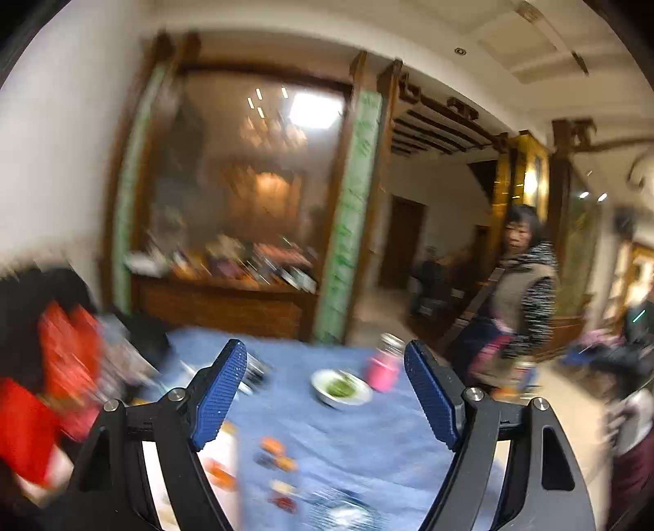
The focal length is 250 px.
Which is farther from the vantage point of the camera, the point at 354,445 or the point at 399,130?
the point at 399,130

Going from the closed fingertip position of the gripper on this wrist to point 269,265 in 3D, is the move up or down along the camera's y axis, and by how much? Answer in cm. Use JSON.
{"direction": "up", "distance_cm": 8.5}

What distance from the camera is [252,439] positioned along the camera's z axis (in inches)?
18.62

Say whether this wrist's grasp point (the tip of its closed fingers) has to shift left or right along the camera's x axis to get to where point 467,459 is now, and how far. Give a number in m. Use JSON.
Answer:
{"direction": "right", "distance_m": 0.037}

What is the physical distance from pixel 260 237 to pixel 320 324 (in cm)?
71.4

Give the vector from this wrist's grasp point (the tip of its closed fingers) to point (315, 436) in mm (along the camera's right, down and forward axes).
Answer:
(-24, 356, 384)

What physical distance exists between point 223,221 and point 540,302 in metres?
1.742

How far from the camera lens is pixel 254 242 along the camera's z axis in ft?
5.047

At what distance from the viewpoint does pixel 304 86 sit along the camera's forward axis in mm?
1325

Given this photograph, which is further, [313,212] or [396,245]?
[396,245]

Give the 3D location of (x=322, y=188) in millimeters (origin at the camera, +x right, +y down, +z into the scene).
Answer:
(-22, -538, 1521)

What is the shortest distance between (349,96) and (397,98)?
37.5 centimetres

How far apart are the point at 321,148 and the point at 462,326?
133.6 cm

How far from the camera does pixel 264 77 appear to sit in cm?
126.0

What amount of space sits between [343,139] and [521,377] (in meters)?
1.614

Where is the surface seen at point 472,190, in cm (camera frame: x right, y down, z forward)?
(241.6, -138.2, 347.1)

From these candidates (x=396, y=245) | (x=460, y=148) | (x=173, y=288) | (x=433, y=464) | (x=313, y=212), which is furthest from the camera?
(x=396, y=245)

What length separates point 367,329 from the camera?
3.277m

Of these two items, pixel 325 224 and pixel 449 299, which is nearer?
pixel 325 224

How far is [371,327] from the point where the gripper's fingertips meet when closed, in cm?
337.3

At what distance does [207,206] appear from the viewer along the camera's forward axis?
4.640 feet

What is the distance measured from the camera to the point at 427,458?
46.6cm

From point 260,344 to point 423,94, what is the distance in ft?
6.802

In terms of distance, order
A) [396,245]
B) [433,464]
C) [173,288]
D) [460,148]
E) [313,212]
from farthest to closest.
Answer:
[396,245] > [460,148] > [313,212] > [173,288] > [433,464]

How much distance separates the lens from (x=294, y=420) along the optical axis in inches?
22.02

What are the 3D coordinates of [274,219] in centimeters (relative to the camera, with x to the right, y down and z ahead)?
(-32.3, -34.0, 152.3)

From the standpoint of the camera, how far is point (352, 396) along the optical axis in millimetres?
663
